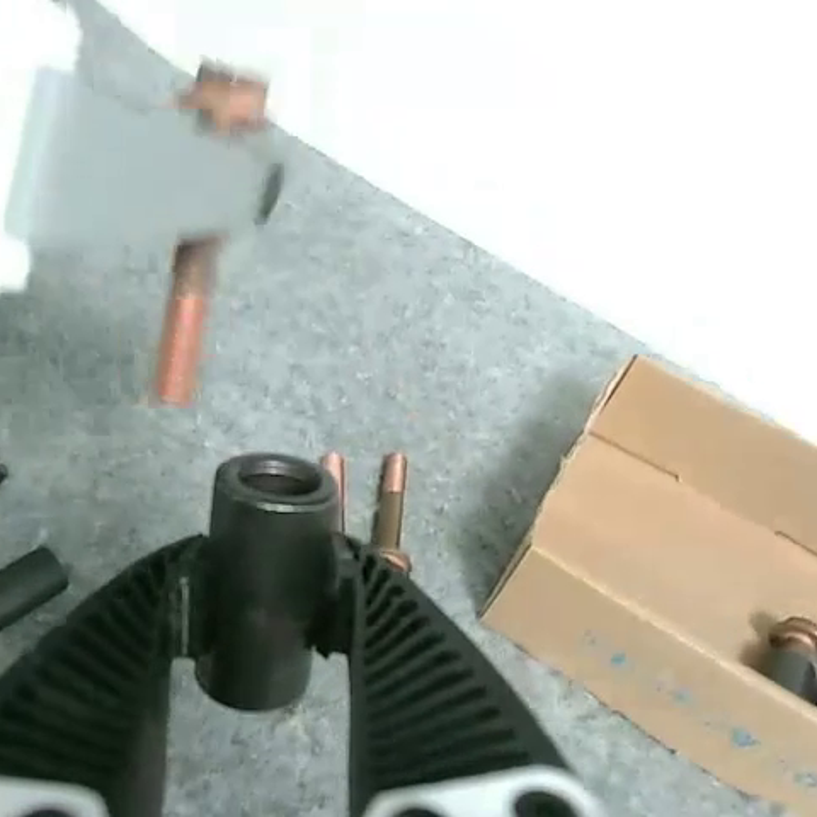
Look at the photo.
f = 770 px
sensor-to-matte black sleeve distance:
11.0 cm
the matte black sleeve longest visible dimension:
4.0 cm
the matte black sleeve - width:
2.0 cm
